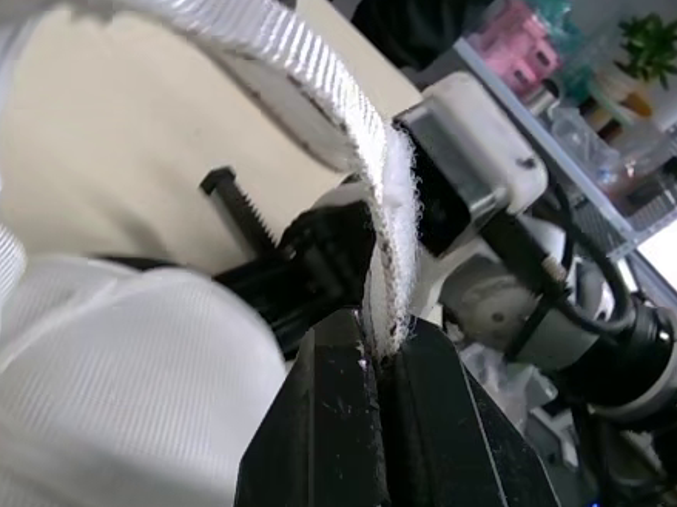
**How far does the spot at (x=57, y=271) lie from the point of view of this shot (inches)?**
6 inches

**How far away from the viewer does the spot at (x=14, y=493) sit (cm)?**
10 centimetres

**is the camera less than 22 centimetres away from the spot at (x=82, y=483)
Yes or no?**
yes

